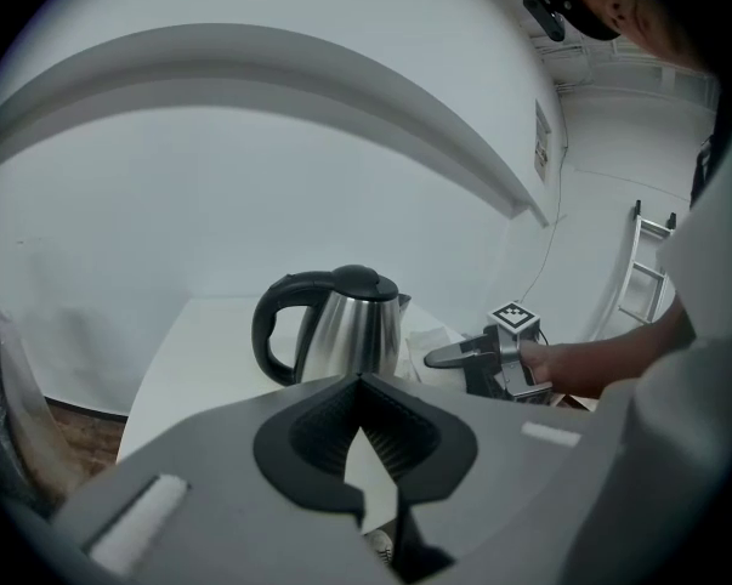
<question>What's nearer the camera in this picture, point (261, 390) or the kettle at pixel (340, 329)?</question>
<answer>The kettle at pixel (340, 329) is nearer the lens.</answer>
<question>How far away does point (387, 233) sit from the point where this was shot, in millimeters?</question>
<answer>The camera is 657 millimeters from point (387, 233).</answer>
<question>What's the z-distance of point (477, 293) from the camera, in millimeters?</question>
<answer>It's roughly 1207 millimeters from the lens.</answer>
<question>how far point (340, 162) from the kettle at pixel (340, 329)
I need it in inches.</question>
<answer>Close to 20 inches.</answer>
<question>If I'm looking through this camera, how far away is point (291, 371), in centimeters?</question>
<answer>It's about 26 centimeters away.</answer>
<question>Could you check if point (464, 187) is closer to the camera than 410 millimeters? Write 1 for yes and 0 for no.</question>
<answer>0</answer>
